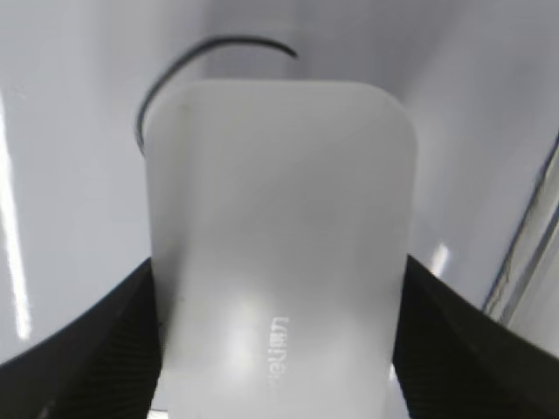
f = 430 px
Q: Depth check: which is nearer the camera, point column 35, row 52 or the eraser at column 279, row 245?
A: The eraser at column 279, row 245
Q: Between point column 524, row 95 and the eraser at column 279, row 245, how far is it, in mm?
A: 127 mm
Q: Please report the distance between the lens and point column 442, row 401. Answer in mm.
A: 82 mm
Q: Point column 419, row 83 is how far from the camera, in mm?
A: 166 mm
